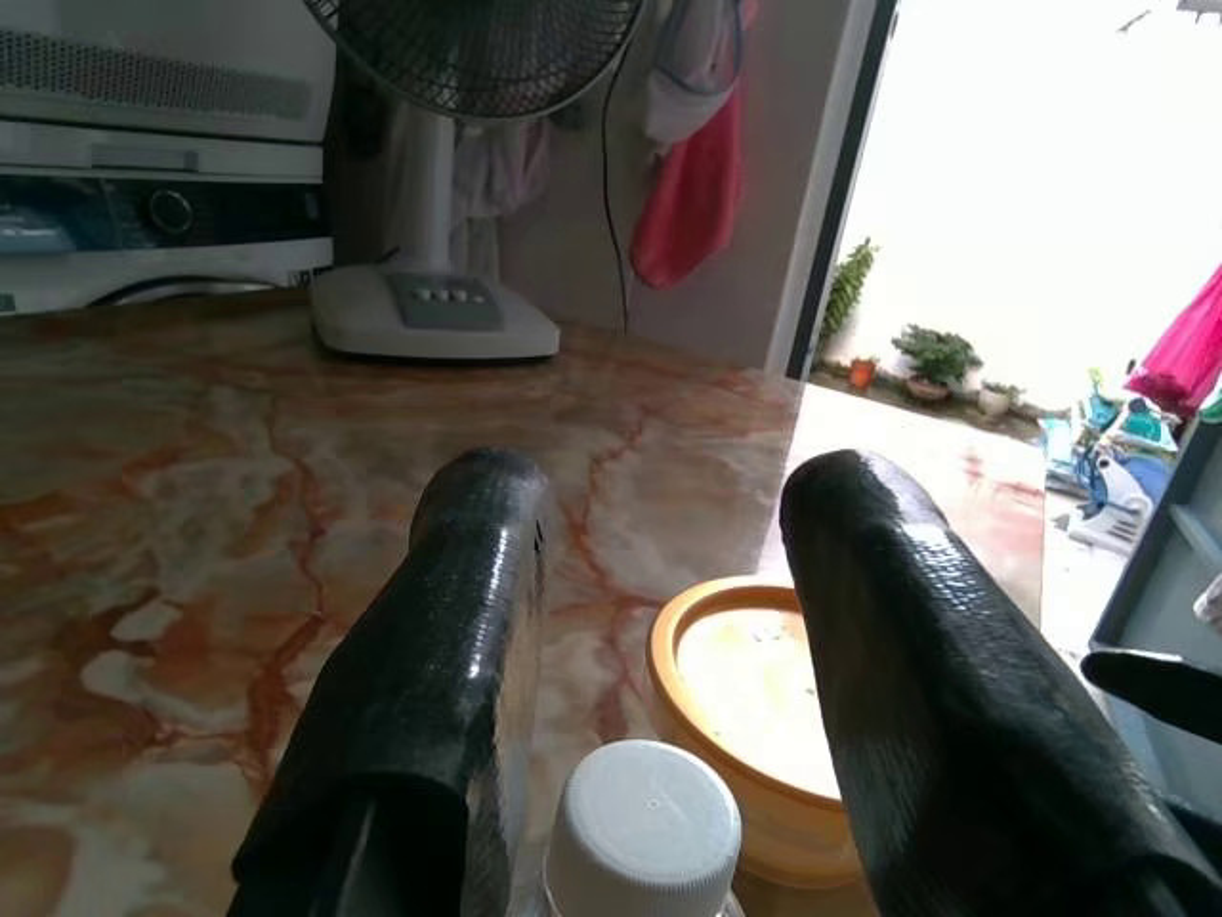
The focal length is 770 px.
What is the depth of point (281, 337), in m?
0.757
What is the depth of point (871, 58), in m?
0.987
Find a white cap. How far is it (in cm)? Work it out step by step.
Position in the image: (646, 824)
Edge pixels: (552, 828), (739, 828)
Apparent size = 739 - 552 = 187 px
True size ≈ 2.9 cm
Distance = focal length · true size / apparent size = 770 · 2.9 / 187 = 11.9 cm
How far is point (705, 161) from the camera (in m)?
0.974
